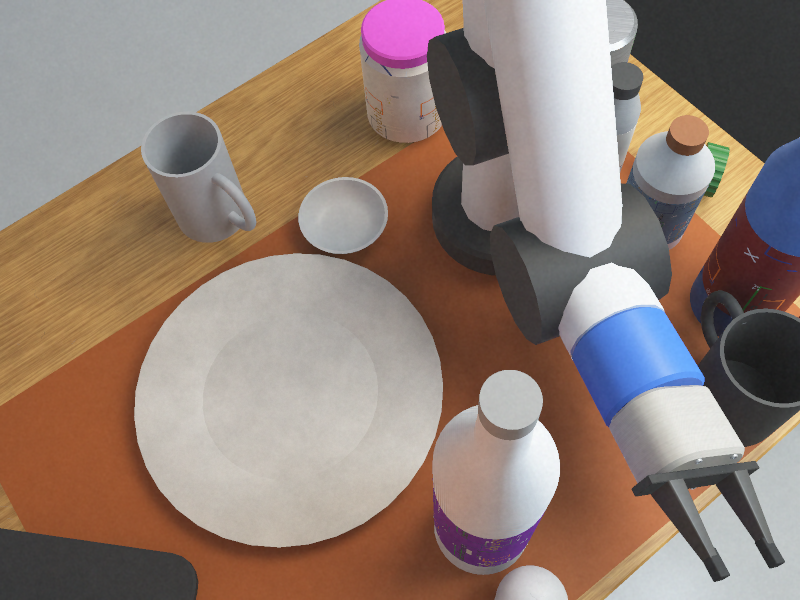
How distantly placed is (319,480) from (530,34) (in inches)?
15.10

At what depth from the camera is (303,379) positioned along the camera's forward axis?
723mm

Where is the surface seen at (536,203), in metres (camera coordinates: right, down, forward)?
(0.096, -0.068, 0.583)

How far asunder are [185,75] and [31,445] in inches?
50.31

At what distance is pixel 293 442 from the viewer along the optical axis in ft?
2.291

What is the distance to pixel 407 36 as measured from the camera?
736 mm

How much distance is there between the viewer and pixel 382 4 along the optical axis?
75.4 cm

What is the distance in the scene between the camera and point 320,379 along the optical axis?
72.2 centimetres

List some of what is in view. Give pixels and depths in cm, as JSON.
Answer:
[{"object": "bottle", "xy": [493, 475], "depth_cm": 45.2}]

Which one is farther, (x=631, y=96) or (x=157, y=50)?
(x=157, y=50)

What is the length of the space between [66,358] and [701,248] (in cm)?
58.5

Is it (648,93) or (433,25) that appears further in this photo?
(648,93)

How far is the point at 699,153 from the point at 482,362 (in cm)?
24.7

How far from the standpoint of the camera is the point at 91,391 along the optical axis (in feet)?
2.396

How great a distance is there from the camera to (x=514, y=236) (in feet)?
1.998

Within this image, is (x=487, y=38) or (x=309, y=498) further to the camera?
(x=309, y=498)

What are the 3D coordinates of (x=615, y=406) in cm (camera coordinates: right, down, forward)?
(14.5, 7.2, 56.1)

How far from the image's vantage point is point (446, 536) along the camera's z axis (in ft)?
1.899
